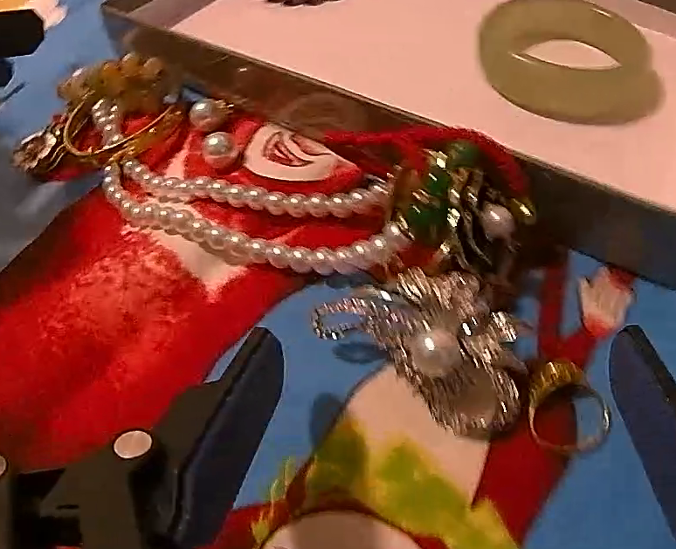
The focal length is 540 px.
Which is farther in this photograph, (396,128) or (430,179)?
(396,128)

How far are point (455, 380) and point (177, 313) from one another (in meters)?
0.086

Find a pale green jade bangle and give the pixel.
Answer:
(574, 98)

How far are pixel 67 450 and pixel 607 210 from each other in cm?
17.2

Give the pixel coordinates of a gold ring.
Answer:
(565, 409)

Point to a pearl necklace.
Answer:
(233, 201)

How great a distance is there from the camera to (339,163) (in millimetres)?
192

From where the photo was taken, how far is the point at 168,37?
21.7cm

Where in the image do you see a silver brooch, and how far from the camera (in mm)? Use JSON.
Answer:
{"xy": [443, 339], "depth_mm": 133}

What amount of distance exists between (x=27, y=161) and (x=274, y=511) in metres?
0.183

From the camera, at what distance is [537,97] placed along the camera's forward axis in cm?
19.0

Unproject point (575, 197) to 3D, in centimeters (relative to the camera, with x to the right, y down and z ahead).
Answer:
(6.7, -2.1, 14.1)

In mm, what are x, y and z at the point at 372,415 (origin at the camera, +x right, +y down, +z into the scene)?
(8, 37, 138)

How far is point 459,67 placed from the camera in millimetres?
218

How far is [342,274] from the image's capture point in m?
0.165

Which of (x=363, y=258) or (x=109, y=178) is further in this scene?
(x=109, y=178)

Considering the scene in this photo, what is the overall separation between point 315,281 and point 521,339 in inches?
2.49

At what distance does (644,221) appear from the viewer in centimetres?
13.0

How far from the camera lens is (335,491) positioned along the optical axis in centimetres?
12.7

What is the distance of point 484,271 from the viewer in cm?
14.3

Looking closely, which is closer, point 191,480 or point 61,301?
point 191,480
